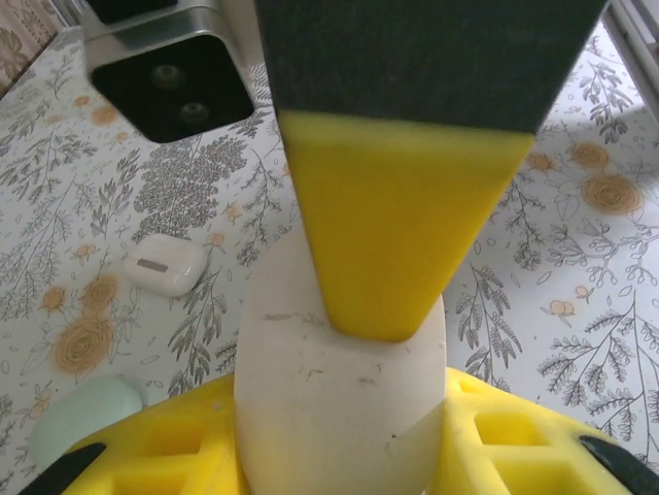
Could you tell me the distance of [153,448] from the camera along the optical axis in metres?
0.066

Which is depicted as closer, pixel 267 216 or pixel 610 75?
pixel 267 216

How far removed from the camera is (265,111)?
408mm

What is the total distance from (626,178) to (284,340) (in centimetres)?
32.9

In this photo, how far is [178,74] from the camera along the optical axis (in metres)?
0.122

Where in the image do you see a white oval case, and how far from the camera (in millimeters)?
[340, 381], 69 millimeters

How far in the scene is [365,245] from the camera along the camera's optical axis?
2.27 inches

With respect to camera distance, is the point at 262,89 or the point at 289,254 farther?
the point at 262,89

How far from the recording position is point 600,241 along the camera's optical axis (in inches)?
10.75

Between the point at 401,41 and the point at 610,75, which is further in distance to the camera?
the point at 610,75

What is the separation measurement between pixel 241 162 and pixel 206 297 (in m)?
0.139

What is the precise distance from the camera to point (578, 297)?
0.832 feet

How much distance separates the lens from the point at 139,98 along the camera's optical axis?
0.413ft

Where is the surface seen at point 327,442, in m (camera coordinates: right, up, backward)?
(-0.001, -0.033, -0.067)

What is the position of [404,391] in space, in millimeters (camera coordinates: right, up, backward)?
(12, -25, -69)

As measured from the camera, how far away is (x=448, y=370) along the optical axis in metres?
0.084

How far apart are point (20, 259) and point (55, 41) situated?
405mm

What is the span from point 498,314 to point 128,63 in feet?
0.779

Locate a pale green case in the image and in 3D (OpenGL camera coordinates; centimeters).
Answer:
(81, 418), at (-15.5, -10.5, -24.4)
